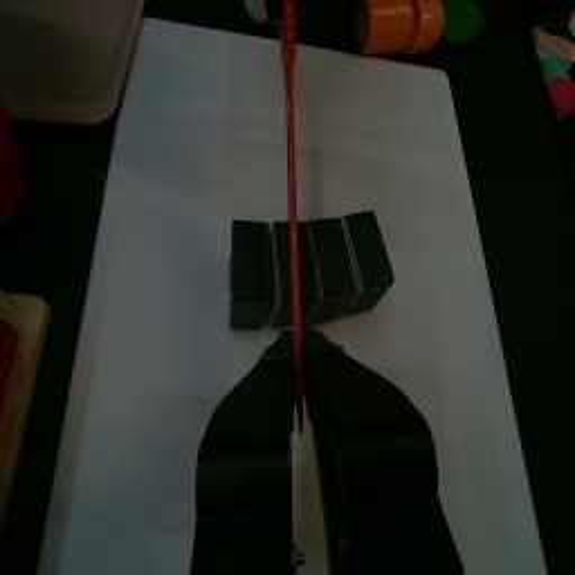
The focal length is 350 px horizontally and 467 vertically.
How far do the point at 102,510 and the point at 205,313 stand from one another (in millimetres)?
85

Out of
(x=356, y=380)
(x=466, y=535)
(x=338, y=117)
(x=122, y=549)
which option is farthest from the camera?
(x=338, y=117)

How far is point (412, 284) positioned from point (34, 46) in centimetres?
27.4

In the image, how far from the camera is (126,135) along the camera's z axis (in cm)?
21.8

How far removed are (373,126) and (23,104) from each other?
230 mm

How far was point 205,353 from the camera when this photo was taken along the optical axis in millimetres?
185

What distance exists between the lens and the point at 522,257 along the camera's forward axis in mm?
234

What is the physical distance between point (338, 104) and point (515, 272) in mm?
150

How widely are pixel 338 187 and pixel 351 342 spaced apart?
0.080 metres

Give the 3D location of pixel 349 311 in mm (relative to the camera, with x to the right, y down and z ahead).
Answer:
(35, 7, 195)

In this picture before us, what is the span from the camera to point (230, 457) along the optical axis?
0.235 ft

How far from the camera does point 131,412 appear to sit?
171 millimetres

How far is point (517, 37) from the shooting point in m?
0.306

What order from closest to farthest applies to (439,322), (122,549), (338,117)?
1. (122,549)
2. (439,322)
3. (338,117)

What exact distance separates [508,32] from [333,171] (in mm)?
215

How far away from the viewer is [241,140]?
22.9 cm

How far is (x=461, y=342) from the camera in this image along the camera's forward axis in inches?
8.20

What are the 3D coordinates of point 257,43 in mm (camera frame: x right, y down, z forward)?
(-23, -140, 257)

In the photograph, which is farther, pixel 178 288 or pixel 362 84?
pixel 362 84

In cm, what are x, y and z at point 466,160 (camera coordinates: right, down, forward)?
(13.1, -7.4, 25.3)

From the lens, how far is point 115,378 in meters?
0.175

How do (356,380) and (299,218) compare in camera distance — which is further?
(299,218)

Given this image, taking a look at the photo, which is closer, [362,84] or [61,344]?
[61,344]
